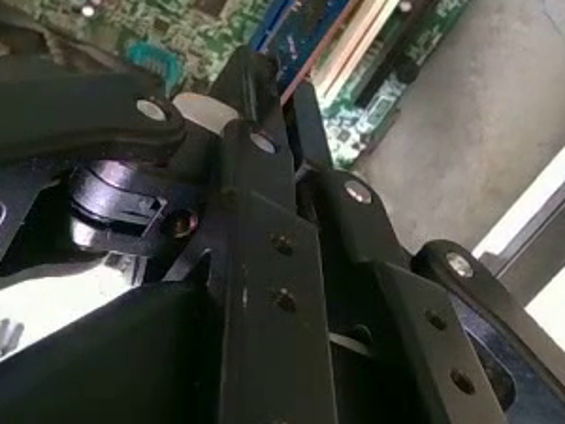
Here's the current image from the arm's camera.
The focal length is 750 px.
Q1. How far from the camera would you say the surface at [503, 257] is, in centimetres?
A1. 25.3 cm

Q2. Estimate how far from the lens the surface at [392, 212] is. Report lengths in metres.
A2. 0.367 m

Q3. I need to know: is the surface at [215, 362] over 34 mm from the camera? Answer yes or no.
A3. yes

